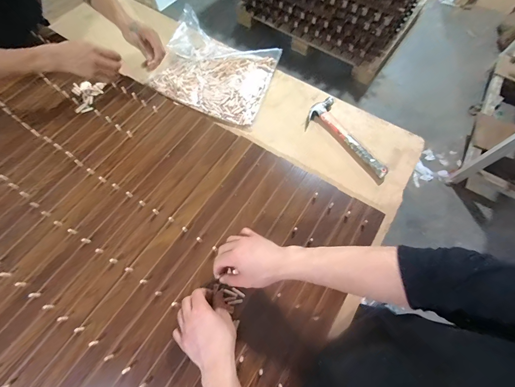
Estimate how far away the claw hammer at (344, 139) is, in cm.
65.0
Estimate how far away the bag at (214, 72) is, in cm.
71.3
